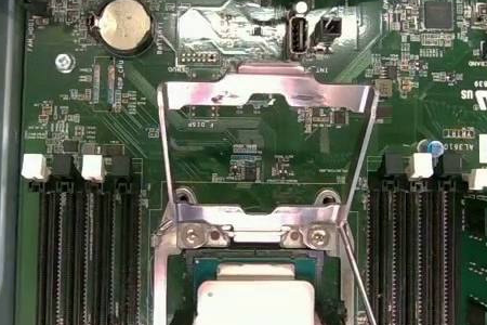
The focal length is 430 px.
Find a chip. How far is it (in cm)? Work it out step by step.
Position in the image: (437, 10)
Edge pixels: (424, 14), (452, 15)
Size in pixels = √((452 - 424)² + (15 - 14)²) = 28 px
Real size ≈ 1.1 cm
Distance = focal length × real size / size in pixels = 430 × 1.1 / 28 = 16.9 cm
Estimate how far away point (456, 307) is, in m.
0.160
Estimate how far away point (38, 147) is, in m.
0.166
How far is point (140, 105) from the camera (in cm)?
16.8
